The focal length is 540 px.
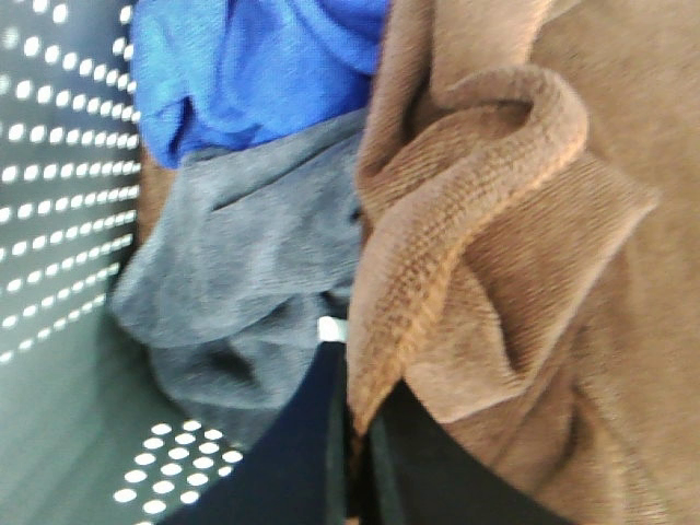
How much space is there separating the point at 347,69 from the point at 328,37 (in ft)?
0.039

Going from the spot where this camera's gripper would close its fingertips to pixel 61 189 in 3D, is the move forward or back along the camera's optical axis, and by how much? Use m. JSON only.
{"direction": "forward", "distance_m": 0.043}

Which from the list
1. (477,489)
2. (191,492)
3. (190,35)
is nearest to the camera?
(477,489)

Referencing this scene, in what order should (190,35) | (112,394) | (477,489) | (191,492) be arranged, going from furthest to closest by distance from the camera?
(112,394)
(191,492)
(190,35)
(477,489)

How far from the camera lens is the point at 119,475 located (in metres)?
0.193

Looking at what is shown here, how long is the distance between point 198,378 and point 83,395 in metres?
0.042

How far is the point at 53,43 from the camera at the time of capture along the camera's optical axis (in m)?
0.143

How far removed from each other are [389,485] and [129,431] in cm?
17.7

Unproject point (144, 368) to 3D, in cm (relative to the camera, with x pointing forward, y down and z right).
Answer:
(23.8, 5.7, -8.9)

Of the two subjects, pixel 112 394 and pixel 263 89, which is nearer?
pixel 263 89

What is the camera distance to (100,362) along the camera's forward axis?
0.217m

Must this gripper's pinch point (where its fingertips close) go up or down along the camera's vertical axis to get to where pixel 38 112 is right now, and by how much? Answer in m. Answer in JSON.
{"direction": "up", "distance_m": 0.065}

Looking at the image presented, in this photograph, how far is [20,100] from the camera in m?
0.135

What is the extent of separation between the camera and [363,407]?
3.51 inches

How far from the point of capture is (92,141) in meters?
0.174

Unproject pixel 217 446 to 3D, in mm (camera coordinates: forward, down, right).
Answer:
(223, 86, -54)

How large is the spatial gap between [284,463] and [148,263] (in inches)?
5.85

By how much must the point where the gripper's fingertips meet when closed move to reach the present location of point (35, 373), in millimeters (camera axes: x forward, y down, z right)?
(52, 11, -99)

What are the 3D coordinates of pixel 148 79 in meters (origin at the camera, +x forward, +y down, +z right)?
(0.178, -0.052, -0.065)

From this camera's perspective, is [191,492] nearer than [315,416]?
No

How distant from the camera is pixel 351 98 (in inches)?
7.25

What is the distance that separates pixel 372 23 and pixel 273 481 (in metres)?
0.146

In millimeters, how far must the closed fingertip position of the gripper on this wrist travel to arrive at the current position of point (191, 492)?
113

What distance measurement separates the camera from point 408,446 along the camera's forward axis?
7.7cm

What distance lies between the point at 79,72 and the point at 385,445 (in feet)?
0.457

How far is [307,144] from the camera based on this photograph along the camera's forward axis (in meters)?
0.182

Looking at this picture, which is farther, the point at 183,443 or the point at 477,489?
the point at 183,443
